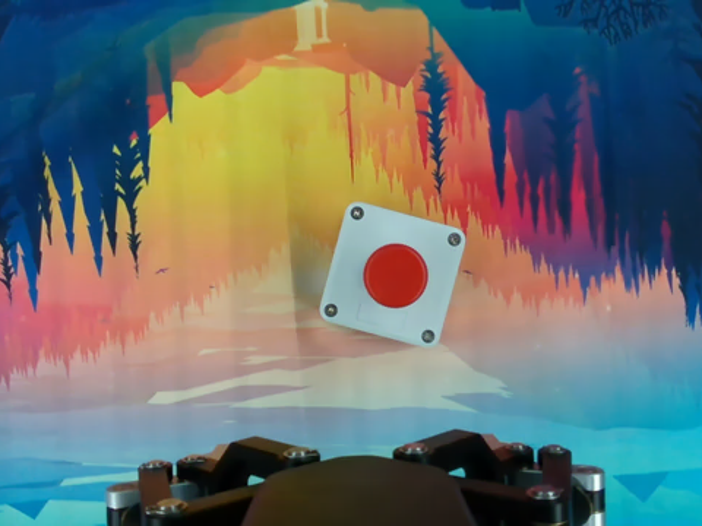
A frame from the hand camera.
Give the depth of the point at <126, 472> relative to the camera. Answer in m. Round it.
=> 0.44
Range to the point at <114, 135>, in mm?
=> 442
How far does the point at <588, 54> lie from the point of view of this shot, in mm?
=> 442
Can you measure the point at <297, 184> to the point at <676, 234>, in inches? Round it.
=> 10
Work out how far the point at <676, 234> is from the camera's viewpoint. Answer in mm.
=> 443
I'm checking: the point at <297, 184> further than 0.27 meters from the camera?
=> Yes
